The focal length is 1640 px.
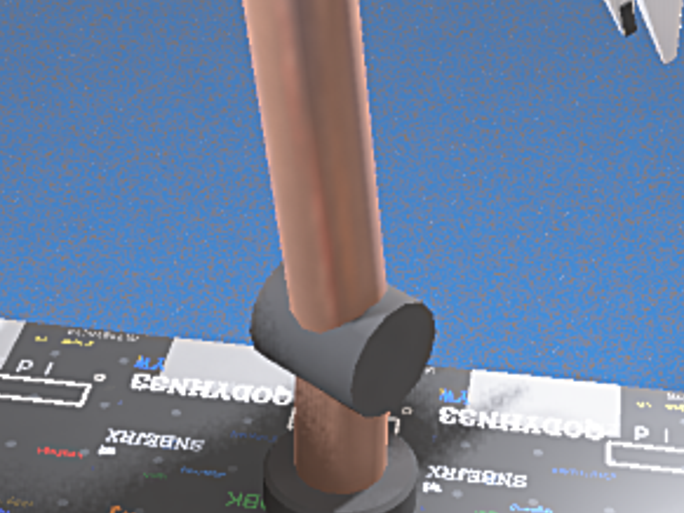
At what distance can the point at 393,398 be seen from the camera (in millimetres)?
1088

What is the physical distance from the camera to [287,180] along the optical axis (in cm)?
97.8

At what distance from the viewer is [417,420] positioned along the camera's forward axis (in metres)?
1.254

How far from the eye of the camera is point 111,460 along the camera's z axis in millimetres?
1212
